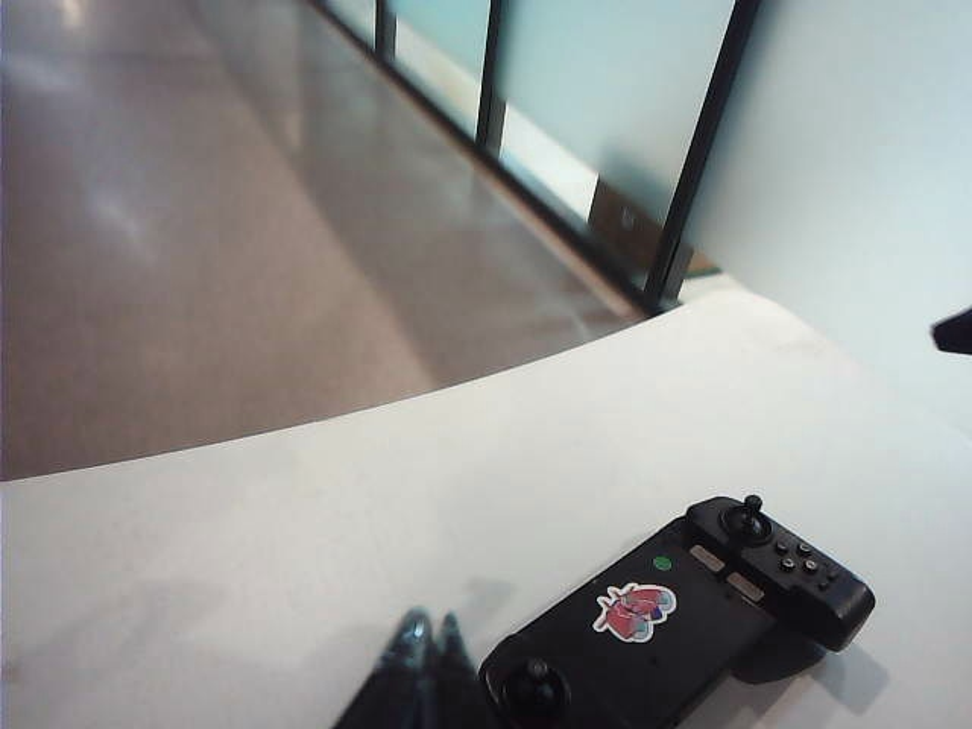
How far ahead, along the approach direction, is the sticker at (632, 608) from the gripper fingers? 20.5 centimeters
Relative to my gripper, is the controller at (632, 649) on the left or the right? right
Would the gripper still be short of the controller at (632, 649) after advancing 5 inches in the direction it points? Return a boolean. true
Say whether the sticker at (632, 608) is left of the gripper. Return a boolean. false
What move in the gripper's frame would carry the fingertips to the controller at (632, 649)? right 7.7 centimeters, down 22.4 centimeters and forward 18.0 centimeters
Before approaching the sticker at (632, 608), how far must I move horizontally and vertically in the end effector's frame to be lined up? right 8.1 centimeters and down 22.2 centimeters
